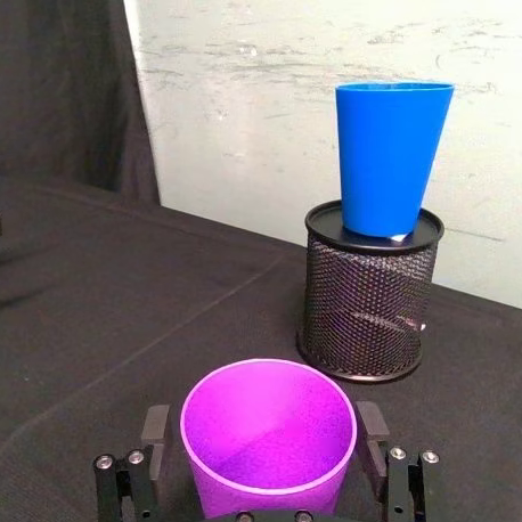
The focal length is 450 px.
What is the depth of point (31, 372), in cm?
31.5
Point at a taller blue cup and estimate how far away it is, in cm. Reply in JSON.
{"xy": [391, 122], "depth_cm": 23.1}
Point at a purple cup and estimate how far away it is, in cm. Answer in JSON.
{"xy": [269, 426], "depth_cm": 20.1}
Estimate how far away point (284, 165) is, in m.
0.809
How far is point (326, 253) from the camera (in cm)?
27.0
